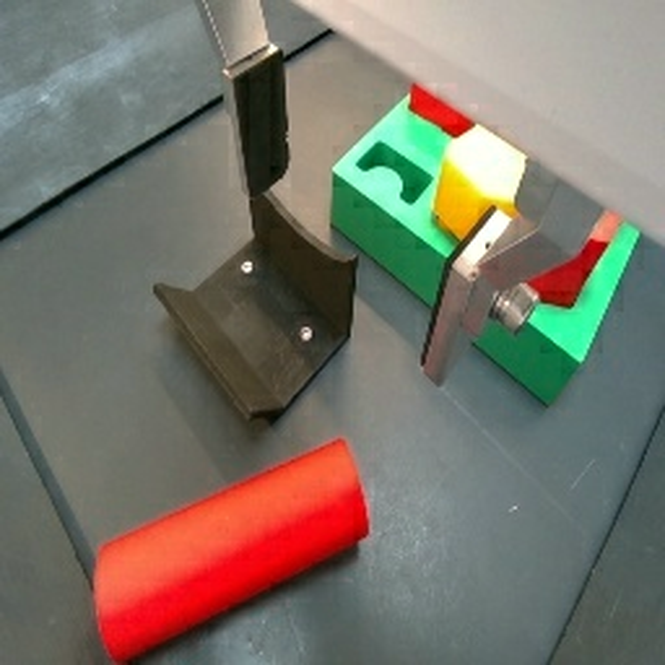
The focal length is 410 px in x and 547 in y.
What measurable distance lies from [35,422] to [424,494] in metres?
0.294

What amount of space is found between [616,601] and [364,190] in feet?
0.907

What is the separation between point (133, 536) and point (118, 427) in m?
0.094

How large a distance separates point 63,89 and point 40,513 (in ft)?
1.037

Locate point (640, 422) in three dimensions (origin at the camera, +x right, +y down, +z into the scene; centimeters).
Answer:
(24.6, 5.3, 31.3)

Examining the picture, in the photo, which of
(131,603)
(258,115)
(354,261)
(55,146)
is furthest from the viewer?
(55,146)

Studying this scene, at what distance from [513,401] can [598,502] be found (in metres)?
0.076

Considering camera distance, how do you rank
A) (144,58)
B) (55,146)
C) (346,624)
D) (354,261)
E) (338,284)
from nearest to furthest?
1. (346,624)
2. (354,261)
3. (338,284)
4. (55,146)
5. (144,58)

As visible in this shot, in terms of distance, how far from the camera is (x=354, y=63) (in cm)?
52.7

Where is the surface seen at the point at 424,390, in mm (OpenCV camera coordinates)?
(79, 35, 322)

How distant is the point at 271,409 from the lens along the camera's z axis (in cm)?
29.3

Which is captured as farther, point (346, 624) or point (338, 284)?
point (338, 284)

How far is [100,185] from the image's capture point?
41.9 centimetres

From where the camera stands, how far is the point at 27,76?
15.34 inches

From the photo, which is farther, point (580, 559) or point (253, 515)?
point (580, 559)

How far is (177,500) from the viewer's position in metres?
0.283

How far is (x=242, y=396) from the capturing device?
10.96 inches

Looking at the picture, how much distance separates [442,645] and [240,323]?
22.7cm

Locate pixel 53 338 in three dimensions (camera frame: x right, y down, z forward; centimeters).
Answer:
(-22.8, 0.4, 33.8)

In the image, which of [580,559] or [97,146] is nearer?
[580,559]

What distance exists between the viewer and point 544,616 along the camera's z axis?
0.254 metres

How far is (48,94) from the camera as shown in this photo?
397 mm

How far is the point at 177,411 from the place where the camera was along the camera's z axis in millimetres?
311
